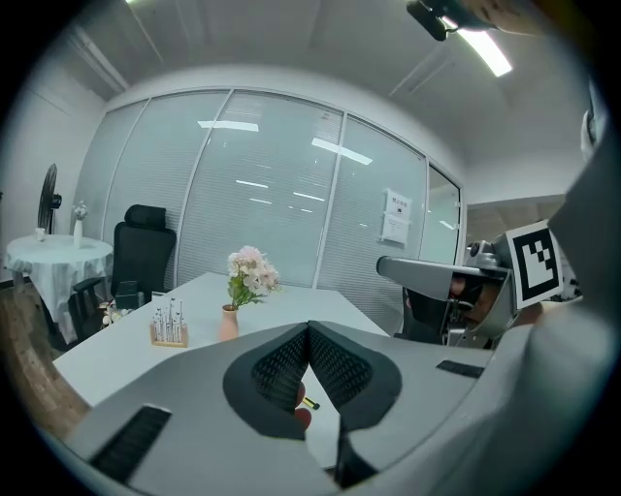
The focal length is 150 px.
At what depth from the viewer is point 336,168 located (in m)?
1.108

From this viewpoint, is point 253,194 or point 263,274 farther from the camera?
point 253,194

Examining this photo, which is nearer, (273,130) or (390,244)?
(273,130)

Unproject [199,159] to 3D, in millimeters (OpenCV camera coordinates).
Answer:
(-871, -695, 877)

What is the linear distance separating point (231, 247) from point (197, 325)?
690 mm

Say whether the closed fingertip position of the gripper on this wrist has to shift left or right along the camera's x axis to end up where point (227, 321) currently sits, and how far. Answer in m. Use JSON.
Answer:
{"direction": "left", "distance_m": 0.224}

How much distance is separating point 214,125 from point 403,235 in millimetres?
1985

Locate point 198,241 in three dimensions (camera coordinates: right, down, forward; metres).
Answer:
(-0.832, -0.046, 0.928)

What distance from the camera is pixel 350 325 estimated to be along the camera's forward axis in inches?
24.34

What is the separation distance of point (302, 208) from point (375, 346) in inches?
42.44

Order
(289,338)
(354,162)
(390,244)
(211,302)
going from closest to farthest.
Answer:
(289,338) → (211,302) → (354,162) → (390,244)

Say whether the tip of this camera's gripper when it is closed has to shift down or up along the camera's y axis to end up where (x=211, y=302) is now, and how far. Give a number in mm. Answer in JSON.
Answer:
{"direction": "down", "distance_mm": 192}

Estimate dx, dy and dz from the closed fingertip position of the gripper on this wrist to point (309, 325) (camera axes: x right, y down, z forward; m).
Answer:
(-0.009, 0.005, -0.006)

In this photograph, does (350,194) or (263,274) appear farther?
(350,194)

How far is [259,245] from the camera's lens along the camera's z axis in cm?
103.0

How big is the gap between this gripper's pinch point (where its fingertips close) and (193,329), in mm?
499

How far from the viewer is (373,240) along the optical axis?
4.036 ft

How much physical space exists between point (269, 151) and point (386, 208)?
112.1cm

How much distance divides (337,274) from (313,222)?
1.520 ft

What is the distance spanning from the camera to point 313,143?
41.92 inches

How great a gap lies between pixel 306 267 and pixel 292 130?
1.147 meters

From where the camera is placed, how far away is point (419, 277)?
115 millimetres

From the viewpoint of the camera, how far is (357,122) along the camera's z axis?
113.8cm

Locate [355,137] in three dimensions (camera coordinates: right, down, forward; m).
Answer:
(0.417, -1.036, 1.140)

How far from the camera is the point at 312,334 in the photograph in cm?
9.7

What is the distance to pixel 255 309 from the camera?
2.015 ft

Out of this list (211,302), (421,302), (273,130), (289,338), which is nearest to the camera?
(289,338)
